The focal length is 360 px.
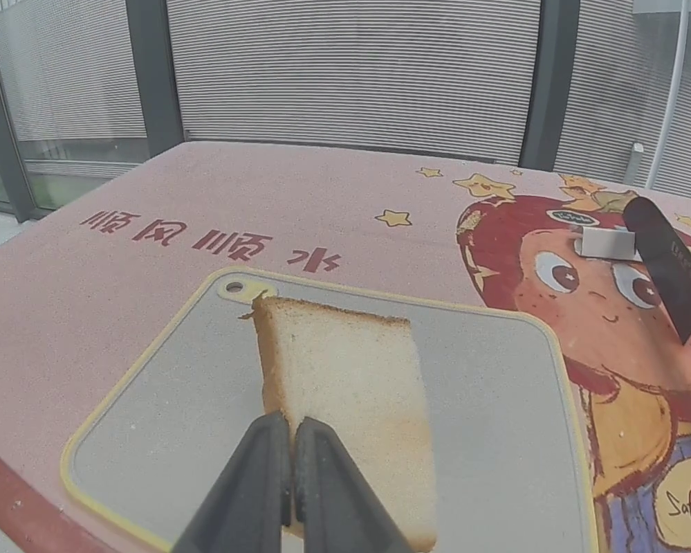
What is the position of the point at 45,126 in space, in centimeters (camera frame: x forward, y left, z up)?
(145.7, 164.3, 80.8)

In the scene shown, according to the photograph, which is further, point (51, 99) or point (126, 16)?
point (51, 99)

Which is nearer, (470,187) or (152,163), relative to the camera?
(470,187)

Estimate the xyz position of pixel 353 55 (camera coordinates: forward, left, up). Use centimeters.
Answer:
(109.4, -4.3, 74.9)

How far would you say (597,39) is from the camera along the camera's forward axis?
0.85 metres

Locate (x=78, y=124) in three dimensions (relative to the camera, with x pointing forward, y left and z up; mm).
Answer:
(1420, 1347, 757)

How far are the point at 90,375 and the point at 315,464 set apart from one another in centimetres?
19.6

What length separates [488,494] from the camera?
0.513 ft

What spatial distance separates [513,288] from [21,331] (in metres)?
0.40

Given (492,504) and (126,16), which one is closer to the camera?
(492,504)

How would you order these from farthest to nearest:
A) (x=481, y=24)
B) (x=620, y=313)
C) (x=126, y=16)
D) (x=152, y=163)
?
(x=126, y=16)
(x=481, y=24)
(x=152, y=163)
(x=620, y=313)

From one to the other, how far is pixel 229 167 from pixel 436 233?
12.68 inches

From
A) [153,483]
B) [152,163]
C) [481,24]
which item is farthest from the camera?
[481,24]

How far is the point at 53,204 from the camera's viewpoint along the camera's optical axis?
5.788ft

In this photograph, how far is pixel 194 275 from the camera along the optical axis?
0.29m

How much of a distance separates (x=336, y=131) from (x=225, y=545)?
1.34 m

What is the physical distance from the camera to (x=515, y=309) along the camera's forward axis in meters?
0.27

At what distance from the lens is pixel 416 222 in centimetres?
37.6

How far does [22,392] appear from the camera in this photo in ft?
0.57

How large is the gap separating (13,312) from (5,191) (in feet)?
7.52

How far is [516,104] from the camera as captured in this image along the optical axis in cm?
108.0

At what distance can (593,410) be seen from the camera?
0.20 meters

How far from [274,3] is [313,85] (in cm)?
33.0
